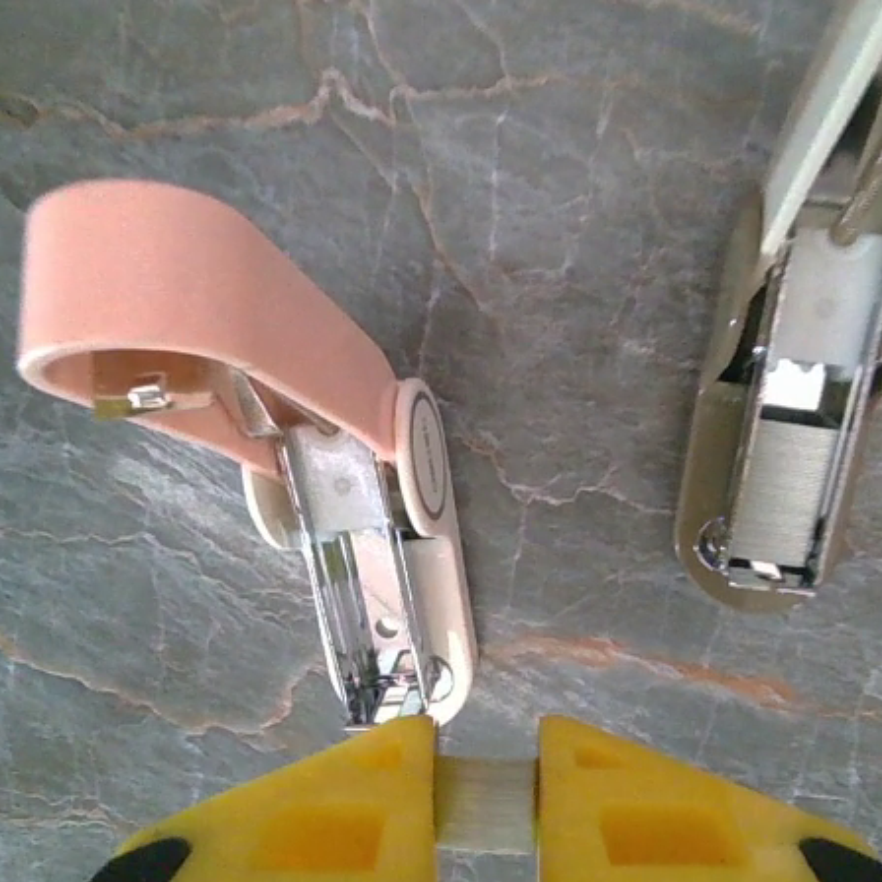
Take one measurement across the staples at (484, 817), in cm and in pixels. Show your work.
Physical size ≈ 1.1 cm
Opposite edges: (483, 853), (487, 759)
Size in the image = √((487 - 483)² + (853 - 759)²) = 94 px
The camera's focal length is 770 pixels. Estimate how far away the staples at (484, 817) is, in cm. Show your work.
Distance from the camera = focal length · physical size / size in the image = 770 · 1.1 / 94 = 9.0 cm
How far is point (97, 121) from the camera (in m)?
0.134
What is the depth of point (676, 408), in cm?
13.2
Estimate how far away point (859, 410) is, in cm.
11.0
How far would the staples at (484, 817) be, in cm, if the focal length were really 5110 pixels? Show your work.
Distance from the camera = focal length · physical size / size in the image = 5110 · 1.1 / 94 = 59.8 cm
